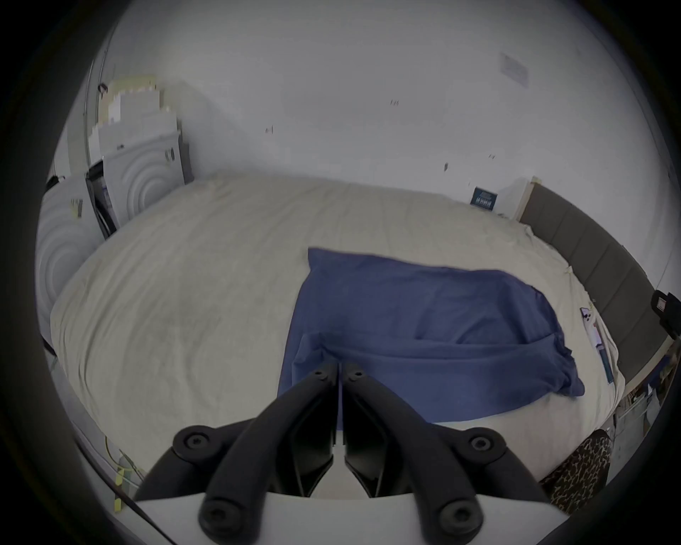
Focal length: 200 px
Operator: What's the distance to the surface at (x=290, y=175) from the camera position? Roughly is fine.
Robot: 105 cm
Operator: Does the camera see the surface at (x=324, y=190) from a shorter distance than the surface at (x=194, y=356)? (yes/no)
Robot: no
Operator: The surface at (x=191, y=228) and the surface at (x=394, y=207): which is further from the camera?
Robot: the surface at (x=394, y=207)
Operator: What's the depth of the surface at (x=329, y=352) in this frame? Roughly is fine.
Robot: 27 cm
Operator: please estimate depth for the surface at (x=473, y=205)
Roughly is fine.
Robot: 102 cm
